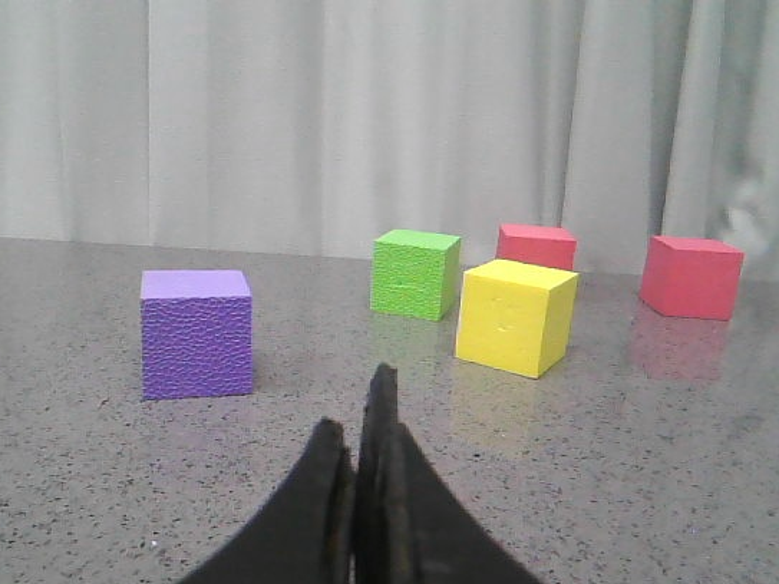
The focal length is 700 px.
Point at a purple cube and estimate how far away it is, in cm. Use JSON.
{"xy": [197, 312], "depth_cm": 38.8}
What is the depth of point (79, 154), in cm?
73.6
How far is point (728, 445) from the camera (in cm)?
38.6
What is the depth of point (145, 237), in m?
0.762
